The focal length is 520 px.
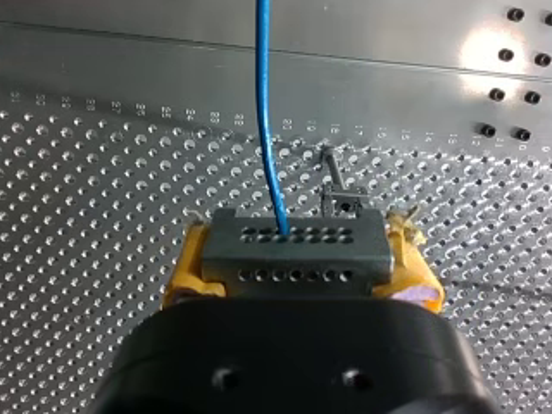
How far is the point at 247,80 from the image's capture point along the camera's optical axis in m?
0.421

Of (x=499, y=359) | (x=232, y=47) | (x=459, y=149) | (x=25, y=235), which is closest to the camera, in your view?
(x=232, y=47)

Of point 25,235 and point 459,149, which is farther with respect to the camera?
point 25,235

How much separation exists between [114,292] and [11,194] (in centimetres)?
12.4

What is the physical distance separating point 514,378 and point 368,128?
0.316 metres

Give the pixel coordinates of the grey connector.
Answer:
(294, 250)

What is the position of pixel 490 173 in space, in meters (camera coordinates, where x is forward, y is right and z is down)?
(0.448, 0.188, -0.029)

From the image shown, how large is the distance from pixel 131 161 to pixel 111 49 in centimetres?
9.2

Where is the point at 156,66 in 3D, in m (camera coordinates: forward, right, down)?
(0.416, -0.095, -0.111)

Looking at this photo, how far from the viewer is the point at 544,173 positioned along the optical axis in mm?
446

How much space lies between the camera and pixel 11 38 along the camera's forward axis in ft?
1.346

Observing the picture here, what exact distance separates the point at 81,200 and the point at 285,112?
0.637 feet

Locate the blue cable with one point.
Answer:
(264, 130)

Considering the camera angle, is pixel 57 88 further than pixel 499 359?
No

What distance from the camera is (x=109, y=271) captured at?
0.476 m

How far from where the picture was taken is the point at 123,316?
50.3cm

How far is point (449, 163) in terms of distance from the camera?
44.3 cm

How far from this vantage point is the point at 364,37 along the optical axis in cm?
40.4

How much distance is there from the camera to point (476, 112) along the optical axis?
42.7 cm
